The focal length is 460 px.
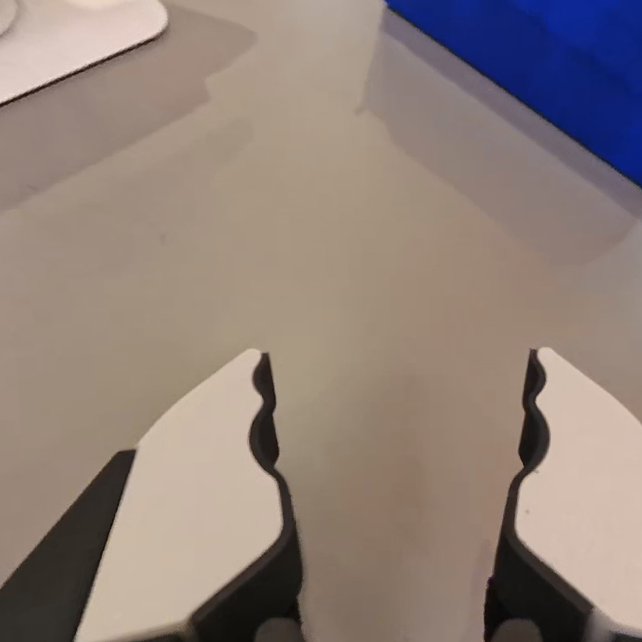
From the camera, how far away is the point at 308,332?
0.25 m

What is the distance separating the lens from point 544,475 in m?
0.07

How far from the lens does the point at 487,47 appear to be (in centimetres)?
35.3

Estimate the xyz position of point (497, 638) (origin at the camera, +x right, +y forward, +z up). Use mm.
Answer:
(22, 50, -40)

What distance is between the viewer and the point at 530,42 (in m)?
0.32

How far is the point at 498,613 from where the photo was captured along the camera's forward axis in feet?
0.57

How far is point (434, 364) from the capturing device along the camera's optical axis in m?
0.24

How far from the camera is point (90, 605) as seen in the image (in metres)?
0.06

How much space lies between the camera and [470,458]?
0.689 ft

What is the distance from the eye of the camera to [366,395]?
22.9 centimetres
